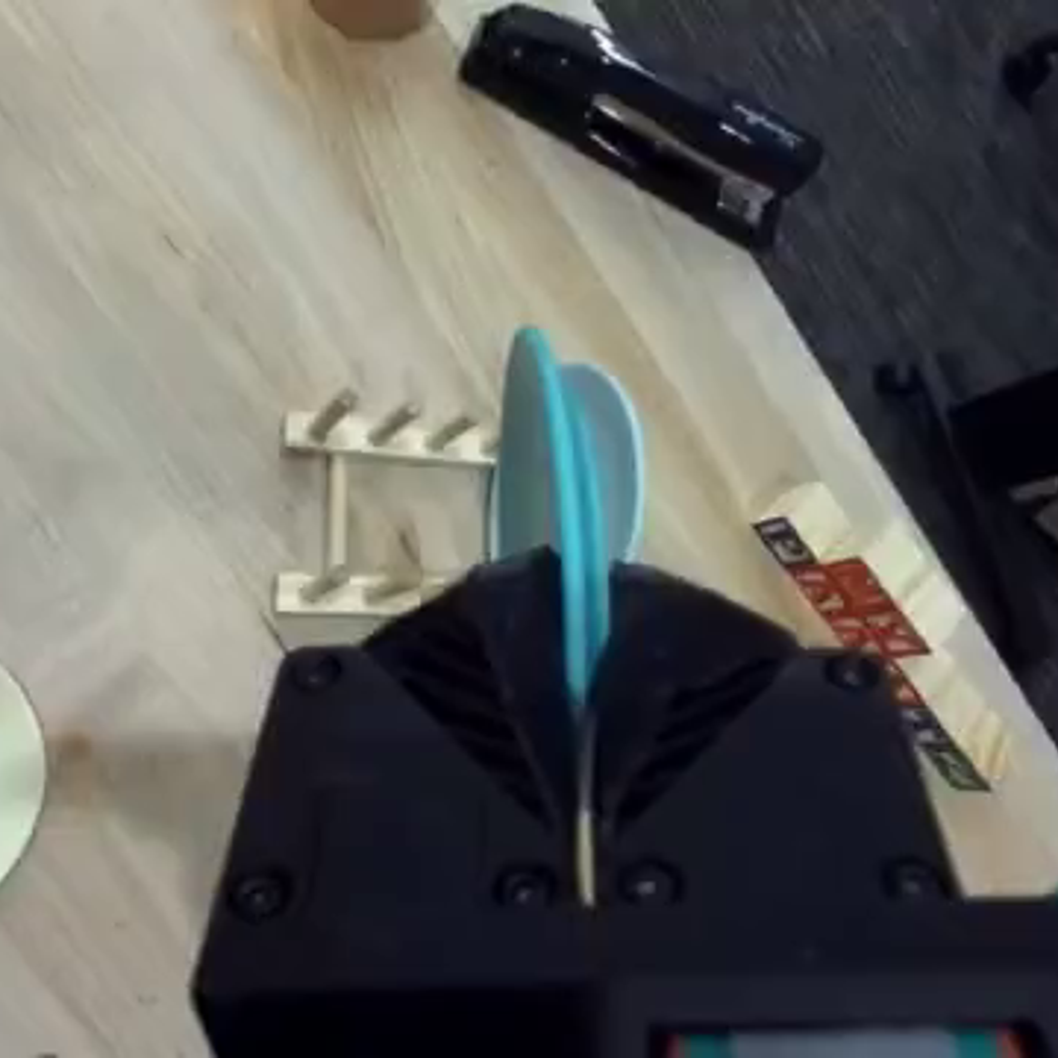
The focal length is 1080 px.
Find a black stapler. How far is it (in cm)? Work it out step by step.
Position in the image: (633, 119)
Endpoints: (608, 165), (660, 73)
Size in the image = √((660 - 608)² + (165 - 73)²) = 106 px
Physical size ≈ 5.3 cm
Distance from the camera = focal length · physical size / size in the image = 1080 · 5.3 / 106 = 54.0 cm
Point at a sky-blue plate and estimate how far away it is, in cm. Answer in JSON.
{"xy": [568, 483], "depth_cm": 18.9}
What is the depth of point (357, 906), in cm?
12.4
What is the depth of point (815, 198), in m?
1.752
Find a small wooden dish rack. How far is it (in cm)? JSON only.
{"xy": [368, 527], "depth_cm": 46.3}
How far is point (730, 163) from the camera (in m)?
0.528
